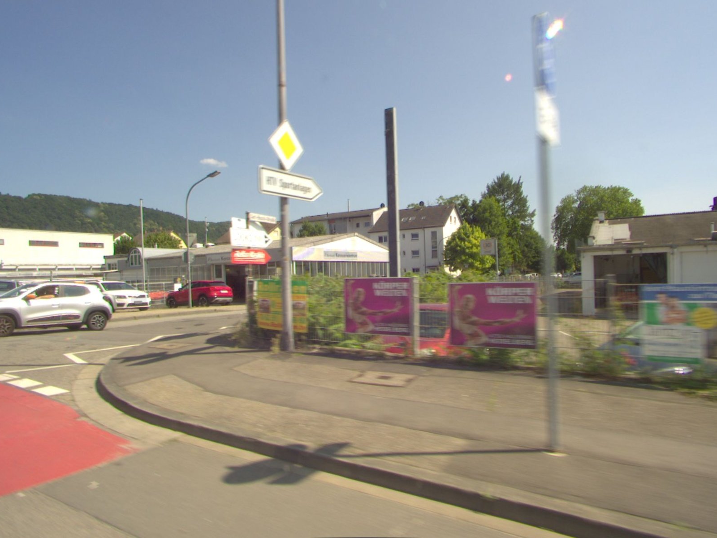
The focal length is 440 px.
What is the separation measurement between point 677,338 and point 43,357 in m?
9.90

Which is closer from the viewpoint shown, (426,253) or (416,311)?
(416,311)

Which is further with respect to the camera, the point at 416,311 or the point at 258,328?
the point at 258,328

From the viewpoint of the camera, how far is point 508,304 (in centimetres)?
573

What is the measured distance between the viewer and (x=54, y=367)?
706 cm

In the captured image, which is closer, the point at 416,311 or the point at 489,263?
the point at 416,311

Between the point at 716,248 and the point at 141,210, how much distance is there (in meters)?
29.2

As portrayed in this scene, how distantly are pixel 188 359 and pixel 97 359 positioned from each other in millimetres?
2104

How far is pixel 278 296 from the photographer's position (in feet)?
25.3

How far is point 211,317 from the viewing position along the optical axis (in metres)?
16.9

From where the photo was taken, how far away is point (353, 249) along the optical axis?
4579 centimetres

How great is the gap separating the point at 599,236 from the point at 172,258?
39.3 meters

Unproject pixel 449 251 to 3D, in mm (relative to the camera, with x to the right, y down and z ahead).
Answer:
(13443, -2533, 65024)

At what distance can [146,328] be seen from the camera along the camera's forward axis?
527 inches

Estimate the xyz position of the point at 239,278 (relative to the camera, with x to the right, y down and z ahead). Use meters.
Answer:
(-14.60, 1.10, 54.20)

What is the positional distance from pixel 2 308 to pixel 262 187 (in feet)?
31.6

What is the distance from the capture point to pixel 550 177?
11.0 feet

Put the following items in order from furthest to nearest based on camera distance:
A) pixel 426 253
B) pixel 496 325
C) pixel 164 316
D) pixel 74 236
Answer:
pixel 74 236 → pixel 426 253 → pixel 164 316 → pixel 496 325

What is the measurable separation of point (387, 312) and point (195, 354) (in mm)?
3325

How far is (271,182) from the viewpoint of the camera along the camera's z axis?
686cm

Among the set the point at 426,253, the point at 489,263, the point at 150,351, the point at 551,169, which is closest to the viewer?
the point at 551,169

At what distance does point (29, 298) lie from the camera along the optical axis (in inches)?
485

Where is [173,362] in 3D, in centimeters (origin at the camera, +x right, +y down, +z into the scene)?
(-288, 139, 685)
